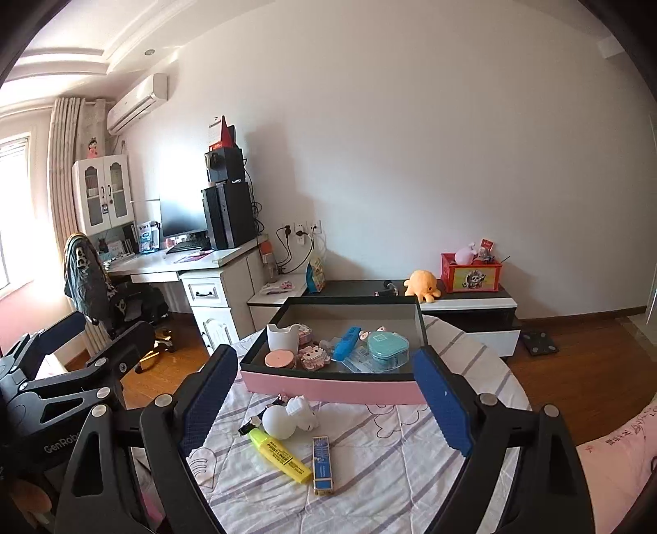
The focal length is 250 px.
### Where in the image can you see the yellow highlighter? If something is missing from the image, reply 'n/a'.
(280,455)

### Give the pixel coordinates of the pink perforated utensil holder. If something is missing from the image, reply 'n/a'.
n/a

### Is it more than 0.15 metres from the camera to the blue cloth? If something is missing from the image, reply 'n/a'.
n/a

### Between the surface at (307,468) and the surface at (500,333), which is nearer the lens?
the surface at (307,468)

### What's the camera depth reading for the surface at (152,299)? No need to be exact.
1.6 metres

